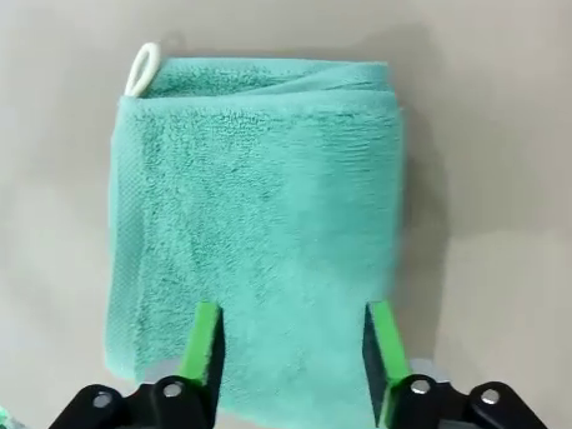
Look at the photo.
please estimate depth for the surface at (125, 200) 23.8 cm
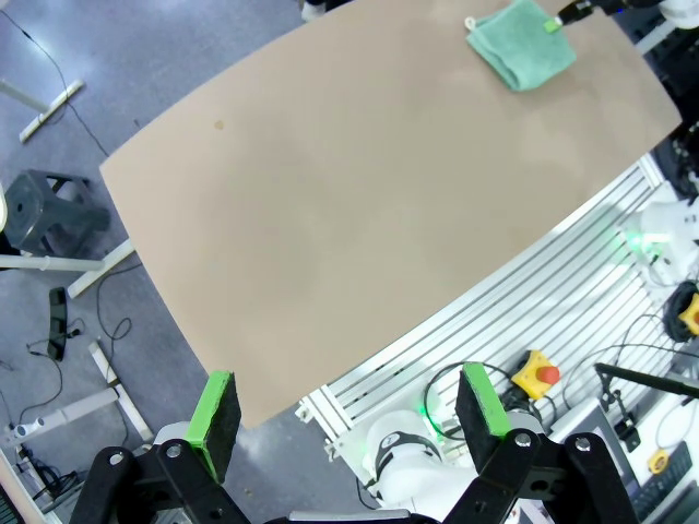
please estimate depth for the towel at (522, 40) 62.7 cm
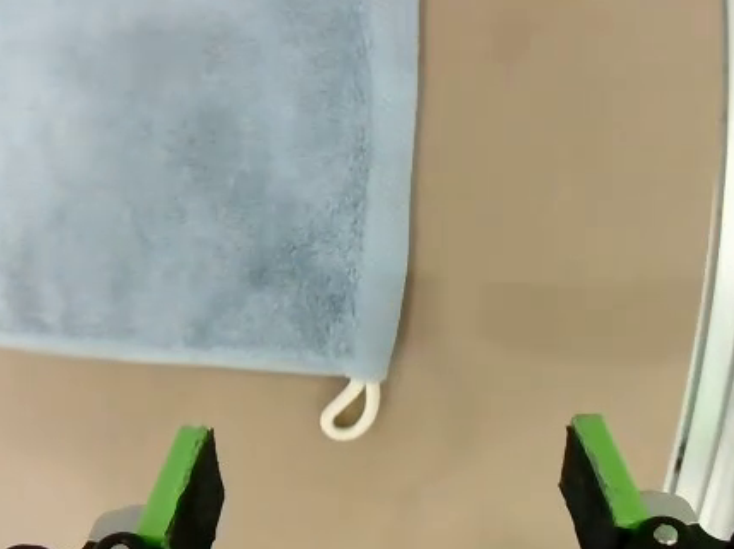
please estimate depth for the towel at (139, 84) 22.6 cm
